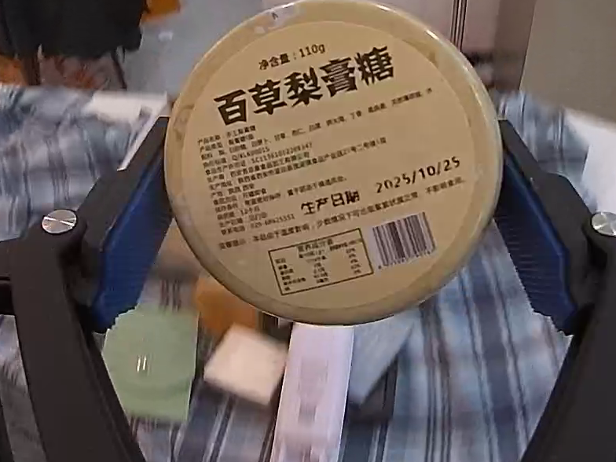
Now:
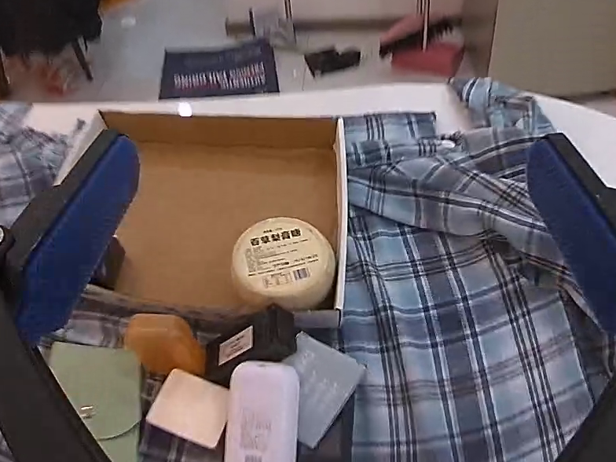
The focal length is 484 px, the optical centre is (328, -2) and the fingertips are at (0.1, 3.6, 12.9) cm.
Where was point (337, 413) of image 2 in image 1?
[385, 370]
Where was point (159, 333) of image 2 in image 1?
[220, 292]
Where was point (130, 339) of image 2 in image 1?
[189, 301]
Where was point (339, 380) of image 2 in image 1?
[387, 340]
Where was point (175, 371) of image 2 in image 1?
[234, 327]
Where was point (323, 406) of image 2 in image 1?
[372, 362]
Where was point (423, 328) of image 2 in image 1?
[460, 299]
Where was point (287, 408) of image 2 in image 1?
[341, 362]
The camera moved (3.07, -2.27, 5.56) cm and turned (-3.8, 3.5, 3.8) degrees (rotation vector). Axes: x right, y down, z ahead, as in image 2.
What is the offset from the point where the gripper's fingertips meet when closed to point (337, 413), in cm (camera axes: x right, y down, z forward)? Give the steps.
In image 1: (385, 370)
Lens distortion: too large to triangulate
Depth ~ 20.1 cm
Right of the camera ~ 0.5 cm
Down from the camera ~ 23.9 cm
From the fingertips = (right, down, depth) - fingertips = (0.5, 23.9, 20.1) - (0.1, 3.6, 12.9) = (0.4, 20.3, 7.2) cm
Between the fingers? no
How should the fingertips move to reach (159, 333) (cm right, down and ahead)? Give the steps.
In image 1: (220, 292)
Lens distortion: too large to triangulate
Depth ~ 22.7 cm
Right of the camera ~ -10.2 cm
Down from the camera ~ 20.2 cm
From the fingertips = (right, down, depth) - fingertips = (-10.2, 20.2, 22.7) - (0.1, 3.6, 12.9) = (-10.3, 16.6, 9.8) cm
Between the fingers? no
